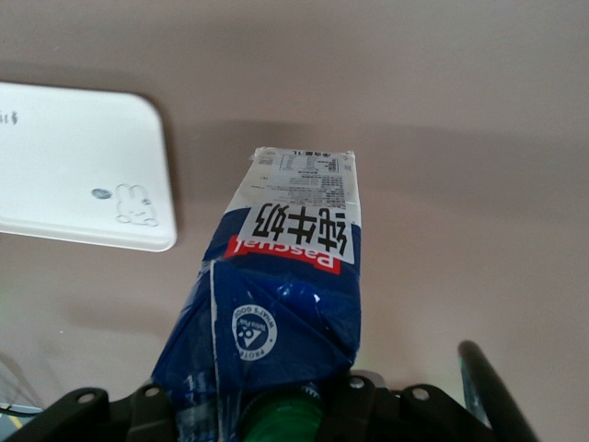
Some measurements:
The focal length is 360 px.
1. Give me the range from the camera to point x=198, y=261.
About 526 mm.
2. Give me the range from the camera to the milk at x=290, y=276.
About 128 mm.
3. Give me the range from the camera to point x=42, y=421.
About 97 mm.
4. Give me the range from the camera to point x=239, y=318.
About 118 mm.
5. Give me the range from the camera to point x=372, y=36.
About 344 mm.
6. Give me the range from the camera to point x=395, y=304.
About 521 mm.
